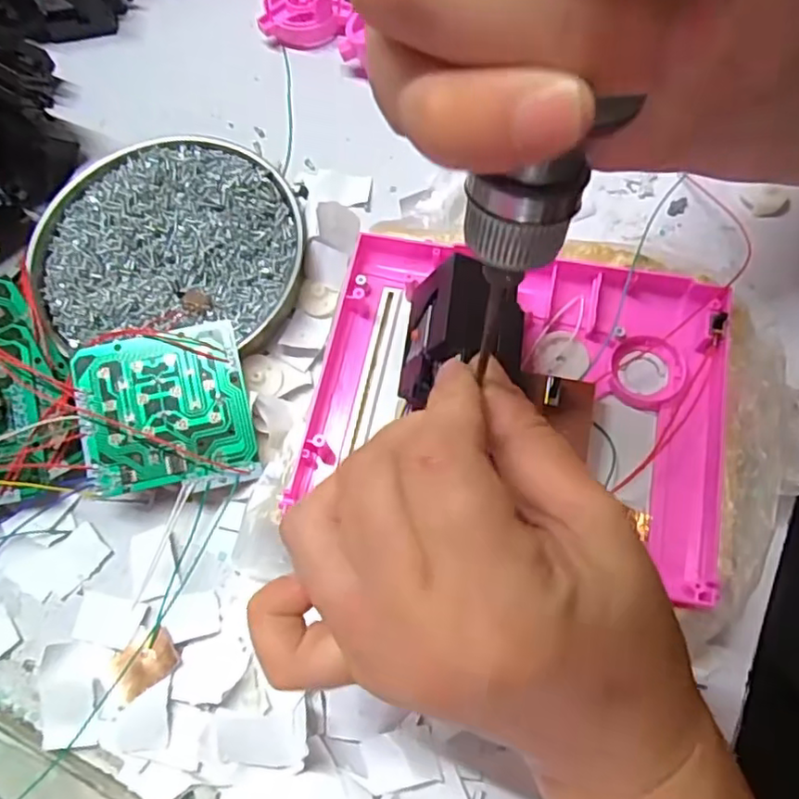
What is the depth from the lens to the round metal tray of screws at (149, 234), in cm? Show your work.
Edge pixels: (27, 246), (306, 246)
Physical span across the line of sight ~ 14.3 cm
Span in pixels = 306 - 27 = 279 px
Focal length ~ 630 px
Distance from the camera = focal length * physical span / span in pixels = 630 * 14.3 / 279 = 32.3 cm
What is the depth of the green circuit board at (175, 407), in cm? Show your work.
Edge pixels: (78, 423), (249, 394)
Physical span across the line of sight ~ 7.7 cm
Span in pixels = sqrt((249 - 78)**2 + (423 - 394)**2) = 173 px
Distance from the camera = focal length * physical span / span in pixels = 630 * 7.7 / 173 = 28.0 cm
